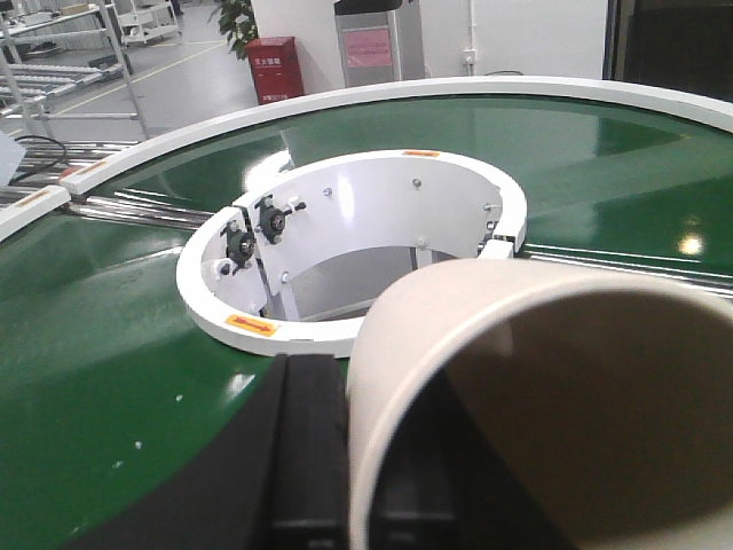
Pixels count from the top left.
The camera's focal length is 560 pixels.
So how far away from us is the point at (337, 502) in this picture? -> I'd say 79 mm.
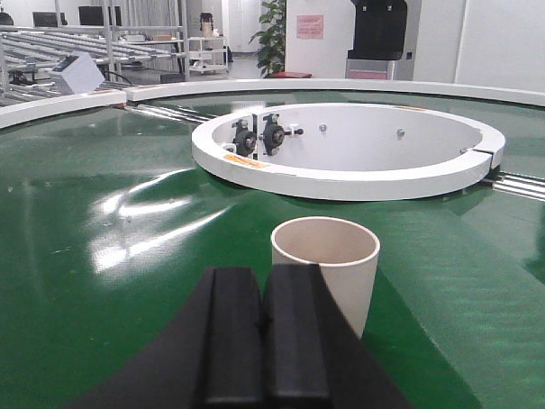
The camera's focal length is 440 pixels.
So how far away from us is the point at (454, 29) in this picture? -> I'd say 3277 mm.
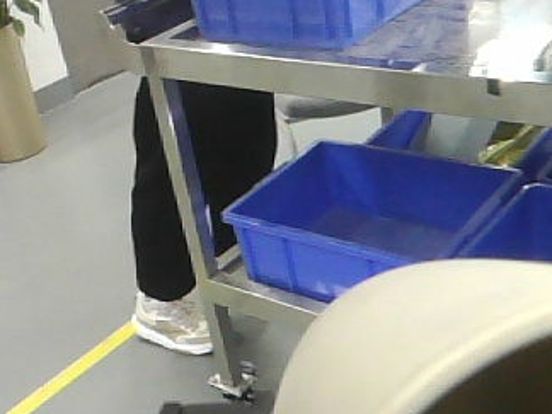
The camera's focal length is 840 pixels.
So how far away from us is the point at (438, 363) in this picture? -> I'd say 87 mm.
